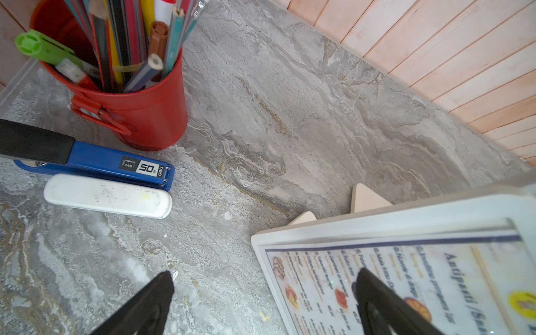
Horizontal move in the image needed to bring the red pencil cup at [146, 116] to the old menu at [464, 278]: right.
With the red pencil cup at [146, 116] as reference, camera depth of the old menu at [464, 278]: closer.
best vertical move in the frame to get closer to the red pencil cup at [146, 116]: up
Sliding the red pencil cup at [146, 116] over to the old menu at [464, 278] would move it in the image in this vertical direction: down.
